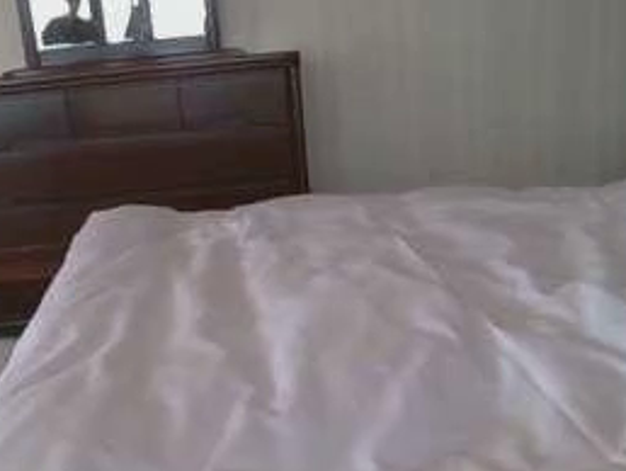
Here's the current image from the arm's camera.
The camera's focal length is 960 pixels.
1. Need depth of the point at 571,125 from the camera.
Depth: 385 centimetres.
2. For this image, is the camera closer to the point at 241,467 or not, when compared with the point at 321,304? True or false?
true
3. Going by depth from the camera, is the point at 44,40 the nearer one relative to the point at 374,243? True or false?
false
